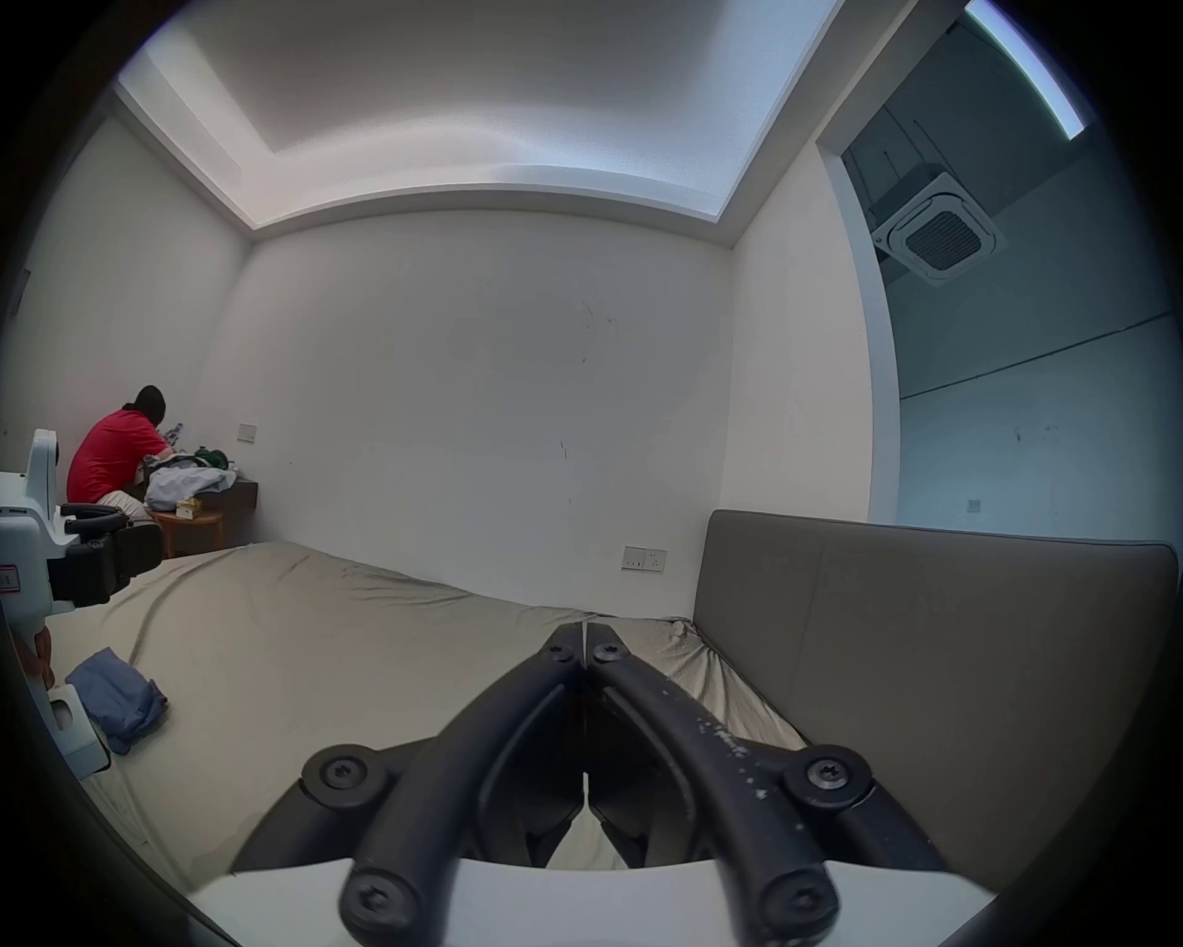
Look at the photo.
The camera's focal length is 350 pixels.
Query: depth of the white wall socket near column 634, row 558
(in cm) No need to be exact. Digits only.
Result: 140
